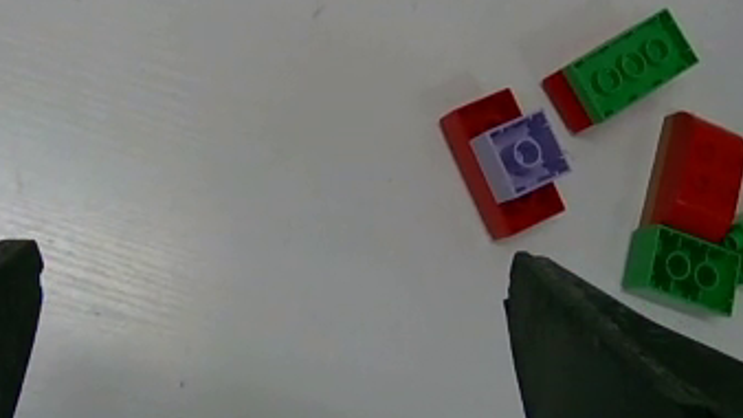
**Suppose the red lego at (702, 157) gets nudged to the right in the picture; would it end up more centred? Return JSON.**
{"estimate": "no"}

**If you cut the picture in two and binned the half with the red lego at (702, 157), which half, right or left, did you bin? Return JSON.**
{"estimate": "right"}

